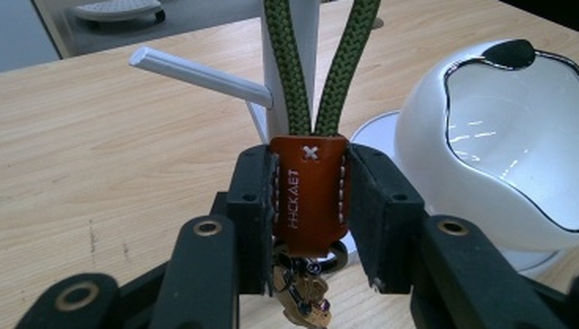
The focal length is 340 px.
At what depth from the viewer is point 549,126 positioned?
0.24 meters

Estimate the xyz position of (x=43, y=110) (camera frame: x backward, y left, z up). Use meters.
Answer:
(-0.331, 0.249, 0.054)

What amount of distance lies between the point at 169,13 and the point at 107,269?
6.772ft

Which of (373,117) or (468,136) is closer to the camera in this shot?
(468,136)

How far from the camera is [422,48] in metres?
0.44

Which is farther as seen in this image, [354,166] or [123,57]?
[123,57]

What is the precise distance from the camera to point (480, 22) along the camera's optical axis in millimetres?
496

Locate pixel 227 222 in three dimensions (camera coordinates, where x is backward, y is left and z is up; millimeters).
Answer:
(-73, 13, -12)

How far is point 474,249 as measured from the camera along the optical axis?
6.6cm

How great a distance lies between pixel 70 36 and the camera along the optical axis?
60.76 inches

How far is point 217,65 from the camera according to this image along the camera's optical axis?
401mm

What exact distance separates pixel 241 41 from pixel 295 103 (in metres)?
0.38

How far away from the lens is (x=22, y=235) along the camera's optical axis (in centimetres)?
23.5

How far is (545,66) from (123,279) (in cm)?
31.1

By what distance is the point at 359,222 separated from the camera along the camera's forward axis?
0.302ft

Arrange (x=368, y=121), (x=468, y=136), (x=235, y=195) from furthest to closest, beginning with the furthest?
(x=368, y=121)
(x=468, y=136)
(x=235, y=195)

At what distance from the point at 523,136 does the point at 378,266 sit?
225mm

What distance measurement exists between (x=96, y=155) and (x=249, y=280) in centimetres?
26.9

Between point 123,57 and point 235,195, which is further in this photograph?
point 123,57

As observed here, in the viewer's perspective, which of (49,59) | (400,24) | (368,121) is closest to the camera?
(368,121)

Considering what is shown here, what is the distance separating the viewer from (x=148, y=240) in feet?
0.78

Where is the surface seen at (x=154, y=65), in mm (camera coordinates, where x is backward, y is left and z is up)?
(-100, 40, 30)

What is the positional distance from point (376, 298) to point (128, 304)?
0.607 feet
